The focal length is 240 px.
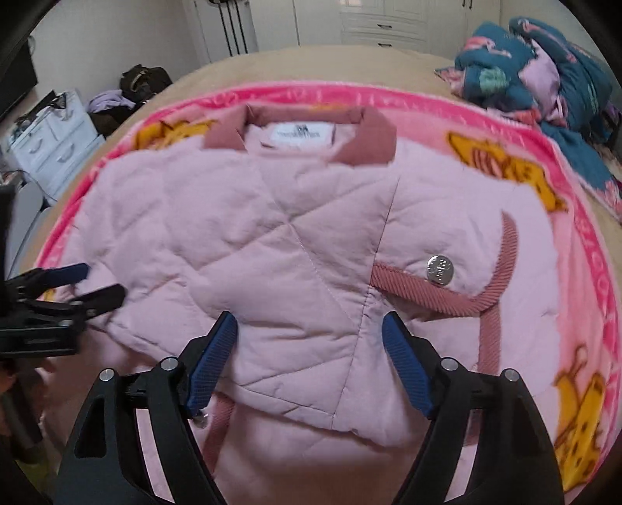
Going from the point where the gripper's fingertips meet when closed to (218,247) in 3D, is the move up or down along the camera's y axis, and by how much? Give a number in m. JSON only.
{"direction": "up", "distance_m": 0.041}

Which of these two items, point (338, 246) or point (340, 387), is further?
point (338, 246)

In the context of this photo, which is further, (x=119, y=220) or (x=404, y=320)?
(x=119, y=220)

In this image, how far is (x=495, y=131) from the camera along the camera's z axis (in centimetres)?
32.1

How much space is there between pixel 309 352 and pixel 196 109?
51.4cm

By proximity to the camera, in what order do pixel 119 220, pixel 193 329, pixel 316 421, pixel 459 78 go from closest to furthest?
pixel 316 421 < pixel 193 329 < pixel 119 220 < pixel 459 78

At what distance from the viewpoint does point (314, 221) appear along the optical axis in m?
0.124

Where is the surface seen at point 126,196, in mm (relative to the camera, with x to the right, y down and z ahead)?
(-169, -54, 167)

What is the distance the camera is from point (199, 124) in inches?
14.64

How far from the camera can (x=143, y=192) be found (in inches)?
6.35

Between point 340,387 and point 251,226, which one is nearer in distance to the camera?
point 340,387

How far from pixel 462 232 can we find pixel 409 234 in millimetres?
30

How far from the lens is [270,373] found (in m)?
0.097

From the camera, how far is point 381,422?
85mm

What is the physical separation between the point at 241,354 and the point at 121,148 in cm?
50.7

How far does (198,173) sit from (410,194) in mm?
147

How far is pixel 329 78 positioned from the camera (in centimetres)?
51.3

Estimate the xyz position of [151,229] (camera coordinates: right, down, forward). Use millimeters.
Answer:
(-111, -18, 141)

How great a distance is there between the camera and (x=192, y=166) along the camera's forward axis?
16.7 cm

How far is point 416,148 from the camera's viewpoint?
0.232m

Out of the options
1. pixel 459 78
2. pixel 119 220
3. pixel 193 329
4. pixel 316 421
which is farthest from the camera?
pixel 459 78

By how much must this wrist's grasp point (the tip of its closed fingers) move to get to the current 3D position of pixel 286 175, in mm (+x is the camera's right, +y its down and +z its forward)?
(-15, -85, 11)

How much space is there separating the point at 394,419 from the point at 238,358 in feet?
0.256

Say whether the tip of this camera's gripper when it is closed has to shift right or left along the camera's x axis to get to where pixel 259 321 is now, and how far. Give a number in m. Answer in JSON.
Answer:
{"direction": "left", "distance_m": 0.025}

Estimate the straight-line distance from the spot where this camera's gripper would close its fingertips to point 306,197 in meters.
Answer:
0.069

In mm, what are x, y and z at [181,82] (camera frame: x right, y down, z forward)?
(-598, -809, 776)

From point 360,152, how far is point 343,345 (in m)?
0.189
